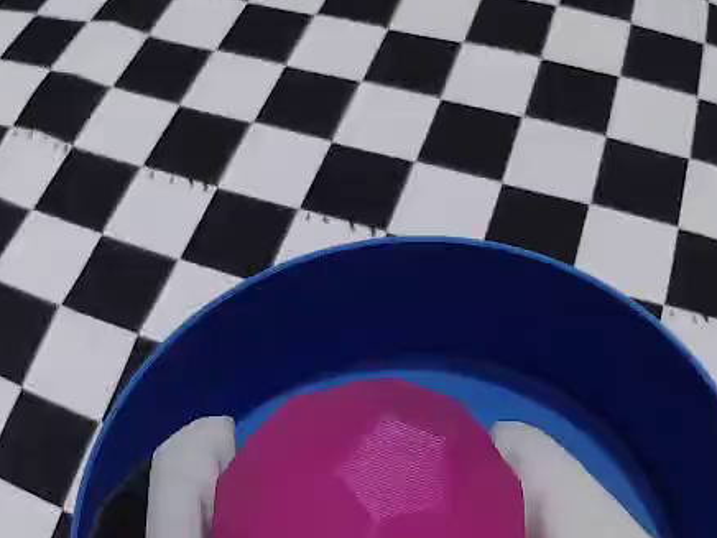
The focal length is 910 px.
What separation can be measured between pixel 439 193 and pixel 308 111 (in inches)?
1.55

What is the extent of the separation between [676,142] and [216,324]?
0.396ft

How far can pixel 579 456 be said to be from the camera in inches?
6.35

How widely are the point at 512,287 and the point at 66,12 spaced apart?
6.37 inches

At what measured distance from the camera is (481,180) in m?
0.198

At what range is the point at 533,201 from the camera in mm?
194

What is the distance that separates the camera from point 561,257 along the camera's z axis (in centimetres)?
18.6

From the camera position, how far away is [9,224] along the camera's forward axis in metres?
0.197

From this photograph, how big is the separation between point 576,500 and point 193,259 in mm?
119

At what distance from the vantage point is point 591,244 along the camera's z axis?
187 millimetres

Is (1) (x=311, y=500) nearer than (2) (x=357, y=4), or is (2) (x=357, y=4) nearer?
(1) (x=311, y=500)

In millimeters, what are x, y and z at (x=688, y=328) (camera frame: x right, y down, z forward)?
(68, 12, 176)

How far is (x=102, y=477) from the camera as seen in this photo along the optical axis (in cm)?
12.6

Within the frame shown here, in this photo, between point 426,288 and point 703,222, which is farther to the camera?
point 703,222

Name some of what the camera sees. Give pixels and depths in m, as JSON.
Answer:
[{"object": "pink ball", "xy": [370, 530], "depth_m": 0.080}, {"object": "round blue box", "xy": [604, 352], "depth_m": 0.145}]

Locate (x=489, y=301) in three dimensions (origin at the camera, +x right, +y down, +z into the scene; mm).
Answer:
(22, 6, 151)

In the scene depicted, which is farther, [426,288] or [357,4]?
[357,4]

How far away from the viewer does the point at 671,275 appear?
18.2 cm
